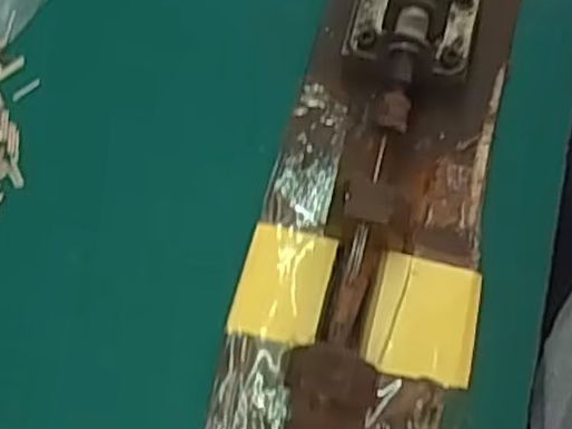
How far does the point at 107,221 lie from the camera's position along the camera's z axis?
40.6 cm

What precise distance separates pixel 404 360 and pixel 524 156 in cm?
11.6

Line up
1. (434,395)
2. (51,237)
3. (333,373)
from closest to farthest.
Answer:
1. (333,373)
2. (434,395)
3. (51,237)

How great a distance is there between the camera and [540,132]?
385 millimetres

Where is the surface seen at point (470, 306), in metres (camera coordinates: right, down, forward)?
(0.083, 0.041, 0.361)

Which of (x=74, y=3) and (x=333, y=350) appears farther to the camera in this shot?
(x=74, y=3)

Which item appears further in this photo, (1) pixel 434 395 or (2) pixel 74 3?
(2) pixel 74 3

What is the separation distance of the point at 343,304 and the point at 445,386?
0.213ft

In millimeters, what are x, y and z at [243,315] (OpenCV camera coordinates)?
(-19, 45, 368)

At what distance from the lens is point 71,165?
0.409m

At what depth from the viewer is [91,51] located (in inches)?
16.55

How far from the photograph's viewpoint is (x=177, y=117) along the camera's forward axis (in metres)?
0.419

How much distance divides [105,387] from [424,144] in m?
0.190

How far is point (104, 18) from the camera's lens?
422 millimetres

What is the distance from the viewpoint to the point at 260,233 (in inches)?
14.85

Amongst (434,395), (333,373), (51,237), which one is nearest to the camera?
(333,373)

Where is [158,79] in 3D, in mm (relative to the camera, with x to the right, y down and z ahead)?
(-67, -71, 421)

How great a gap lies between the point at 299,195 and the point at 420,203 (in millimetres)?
57

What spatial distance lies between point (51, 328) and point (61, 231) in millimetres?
46

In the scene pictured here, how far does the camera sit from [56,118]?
413 mm

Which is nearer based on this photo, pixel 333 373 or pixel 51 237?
pixel 333 373

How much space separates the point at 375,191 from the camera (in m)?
0.330

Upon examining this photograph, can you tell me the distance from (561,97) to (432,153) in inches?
2.90
